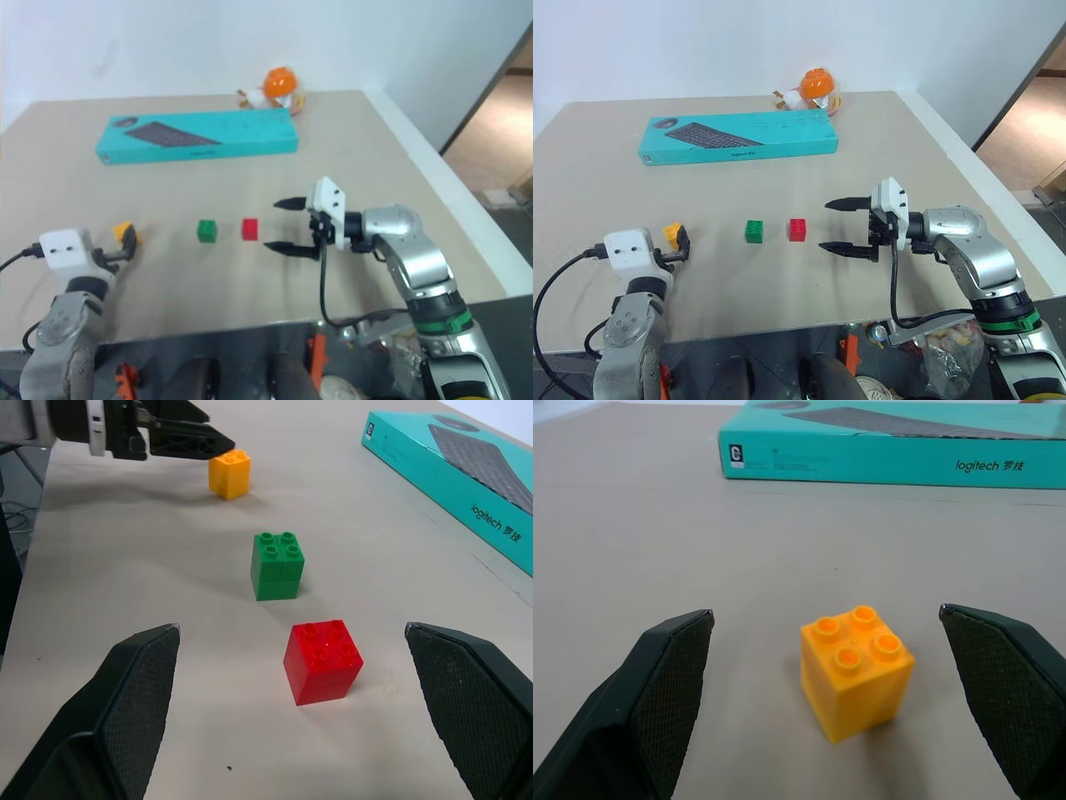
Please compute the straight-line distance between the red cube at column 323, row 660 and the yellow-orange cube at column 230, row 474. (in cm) about 22 cm
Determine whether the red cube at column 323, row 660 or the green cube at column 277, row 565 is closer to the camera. the red cube
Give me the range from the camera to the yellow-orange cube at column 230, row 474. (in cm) about 31 cm
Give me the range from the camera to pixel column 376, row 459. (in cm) about 45 cm
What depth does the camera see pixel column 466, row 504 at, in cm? about 35 cm
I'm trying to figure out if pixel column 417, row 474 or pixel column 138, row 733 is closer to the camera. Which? pixel column 138, row 733
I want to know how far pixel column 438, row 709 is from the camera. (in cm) about 8 cm
